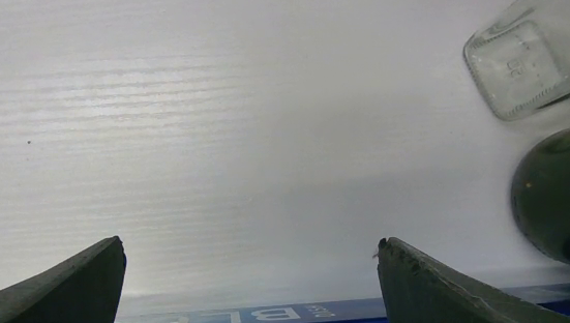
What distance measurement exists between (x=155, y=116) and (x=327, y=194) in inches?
3.91

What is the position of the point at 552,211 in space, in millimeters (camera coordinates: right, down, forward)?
(127, 24, 219)

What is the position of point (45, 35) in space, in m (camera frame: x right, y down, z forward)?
(-0.127, -0.066, 0.232)

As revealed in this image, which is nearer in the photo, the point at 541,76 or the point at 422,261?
the point at 422,261

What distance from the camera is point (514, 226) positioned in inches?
9.87

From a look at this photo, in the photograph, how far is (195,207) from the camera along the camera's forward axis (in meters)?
0.23

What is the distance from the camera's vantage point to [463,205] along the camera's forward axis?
9.79 inches

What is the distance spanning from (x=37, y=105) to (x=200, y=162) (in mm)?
89

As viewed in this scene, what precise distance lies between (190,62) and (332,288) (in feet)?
0.46

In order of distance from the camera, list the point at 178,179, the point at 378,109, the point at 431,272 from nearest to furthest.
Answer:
the point at 431,272
the point at 178,179
the point at 378,109

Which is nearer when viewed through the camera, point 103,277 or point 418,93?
point 103,277

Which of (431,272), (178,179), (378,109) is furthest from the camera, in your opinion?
(378,109)

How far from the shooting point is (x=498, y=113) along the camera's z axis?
10.23 inches

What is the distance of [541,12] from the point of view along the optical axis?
0.28m

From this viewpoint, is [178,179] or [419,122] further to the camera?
[419,122]

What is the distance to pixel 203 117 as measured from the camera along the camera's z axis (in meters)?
0.24

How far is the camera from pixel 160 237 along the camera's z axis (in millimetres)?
223

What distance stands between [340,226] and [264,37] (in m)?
0.11

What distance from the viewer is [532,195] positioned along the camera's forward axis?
23.5 centimetres

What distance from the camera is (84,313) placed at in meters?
0.11

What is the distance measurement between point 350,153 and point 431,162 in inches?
1.80

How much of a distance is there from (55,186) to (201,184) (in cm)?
7.4

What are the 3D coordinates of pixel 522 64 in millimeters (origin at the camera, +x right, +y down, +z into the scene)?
(135, -54, 268)
